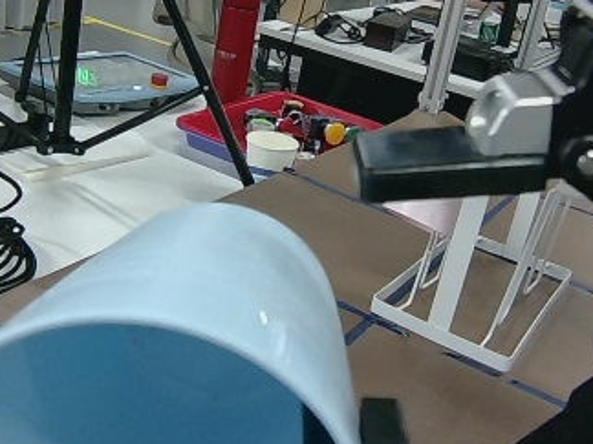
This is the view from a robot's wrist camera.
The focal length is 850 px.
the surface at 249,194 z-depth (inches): 38
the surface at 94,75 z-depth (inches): 56
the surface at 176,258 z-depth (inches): 7
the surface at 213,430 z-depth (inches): 8
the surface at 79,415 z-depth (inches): 8
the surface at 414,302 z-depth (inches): 32
